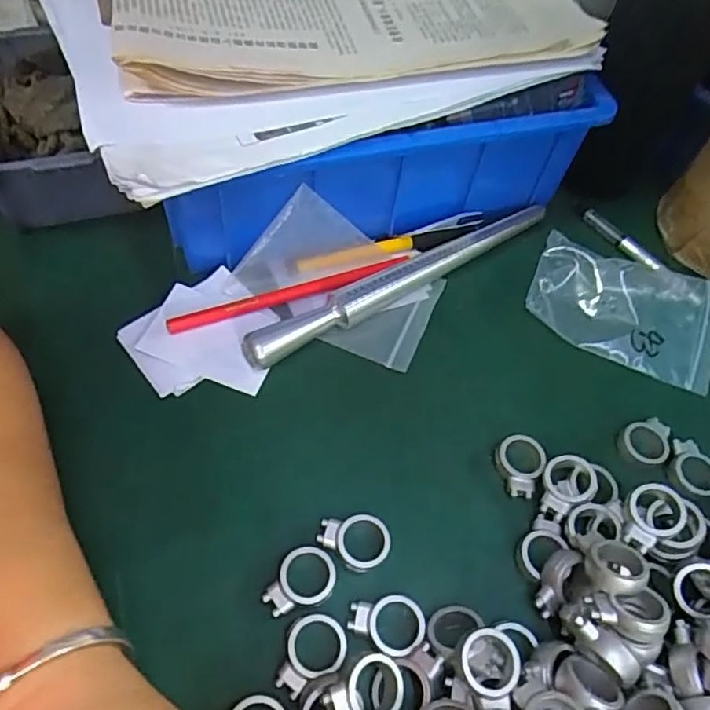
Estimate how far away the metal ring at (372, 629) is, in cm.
26.0
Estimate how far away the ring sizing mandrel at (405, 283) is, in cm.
37.2
